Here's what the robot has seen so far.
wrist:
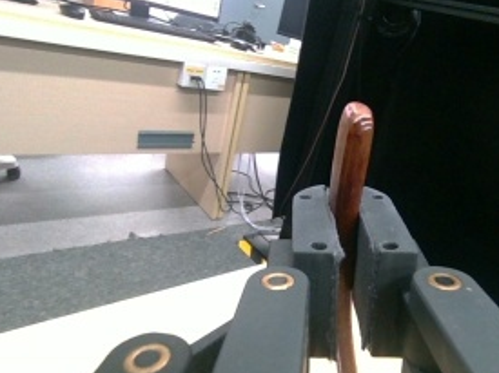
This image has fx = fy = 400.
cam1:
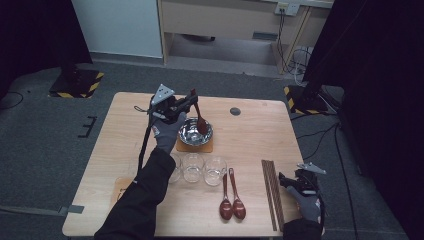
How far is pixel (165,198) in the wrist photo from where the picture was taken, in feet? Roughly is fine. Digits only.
6
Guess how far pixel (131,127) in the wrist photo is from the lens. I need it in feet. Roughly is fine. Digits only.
5
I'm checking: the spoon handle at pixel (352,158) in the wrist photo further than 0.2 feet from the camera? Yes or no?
Yes.
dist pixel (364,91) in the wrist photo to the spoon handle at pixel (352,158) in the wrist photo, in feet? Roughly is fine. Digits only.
5
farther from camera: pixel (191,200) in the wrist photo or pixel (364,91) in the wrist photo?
pixel (191,200) in the wrist photo
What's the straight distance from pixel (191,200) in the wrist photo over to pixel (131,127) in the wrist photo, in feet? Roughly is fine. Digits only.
2
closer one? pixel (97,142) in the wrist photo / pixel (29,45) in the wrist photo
pixel (29,45) in the wrist photo
